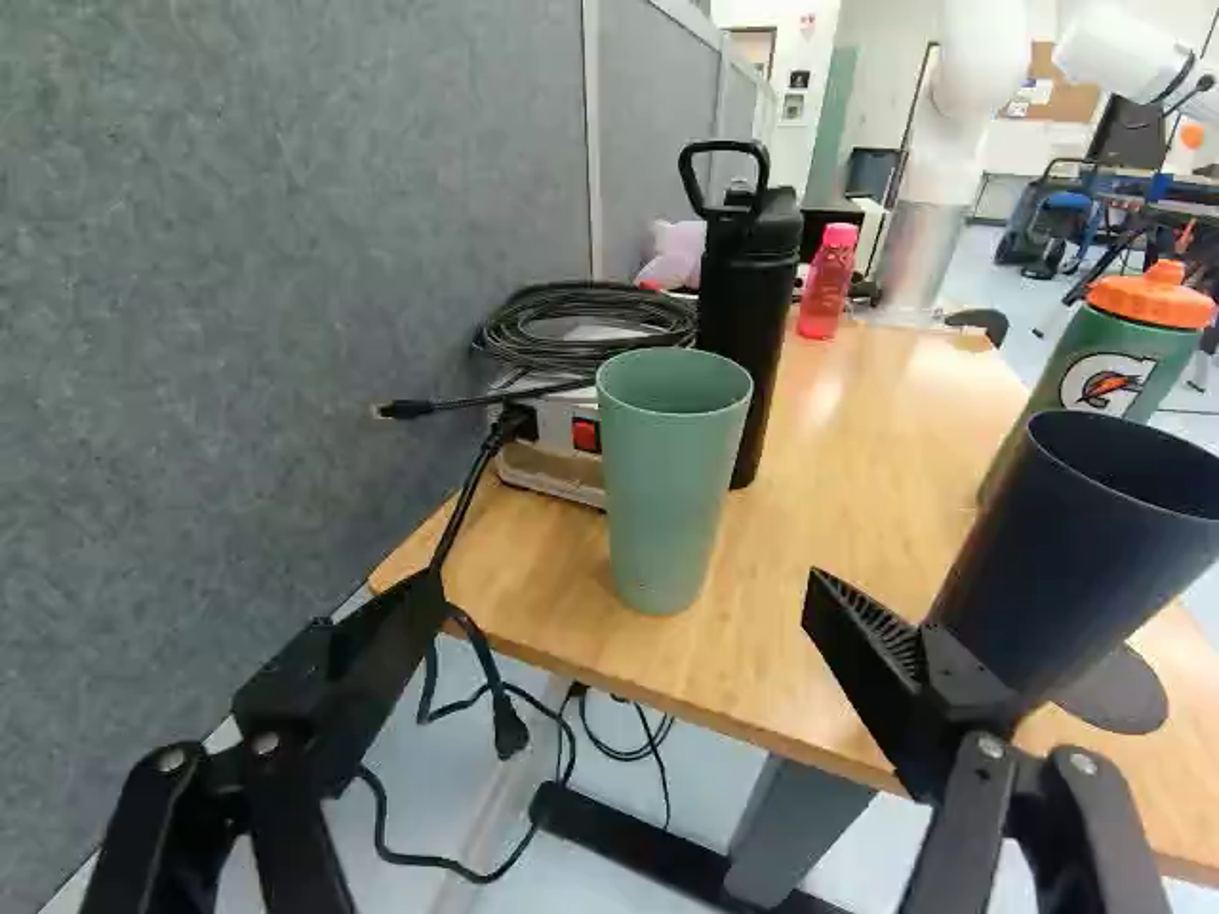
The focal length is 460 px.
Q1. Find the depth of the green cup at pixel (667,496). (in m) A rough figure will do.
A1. 0.25

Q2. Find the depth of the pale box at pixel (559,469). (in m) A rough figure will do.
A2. 0.41

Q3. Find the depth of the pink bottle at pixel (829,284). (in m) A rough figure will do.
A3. 0.74

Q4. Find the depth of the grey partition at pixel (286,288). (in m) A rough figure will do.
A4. 0.30

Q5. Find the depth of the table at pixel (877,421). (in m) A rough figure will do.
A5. 0.56

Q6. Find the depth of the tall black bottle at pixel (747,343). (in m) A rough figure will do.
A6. 0.36

